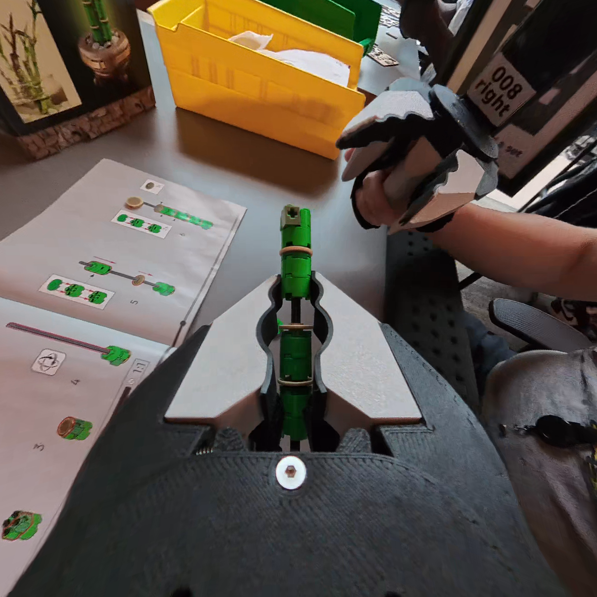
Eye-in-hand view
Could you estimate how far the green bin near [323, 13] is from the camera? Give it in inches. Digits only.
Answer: 18.9
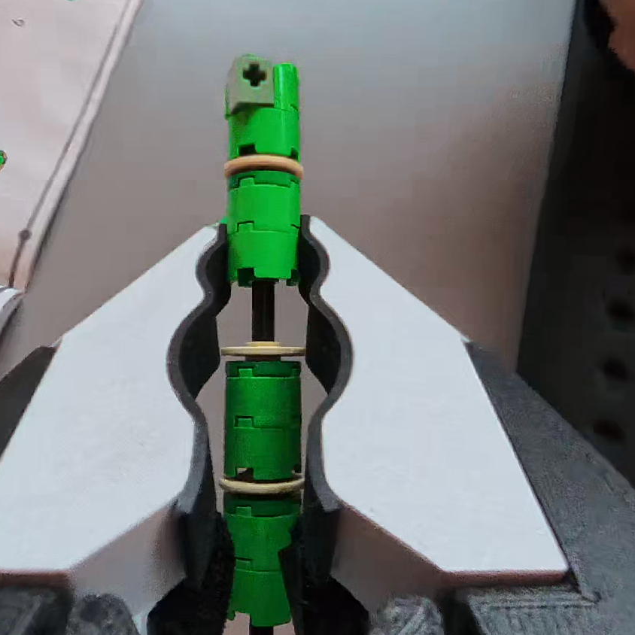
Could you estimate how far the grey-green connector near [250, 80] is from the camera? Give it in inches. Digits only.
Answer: 5.0
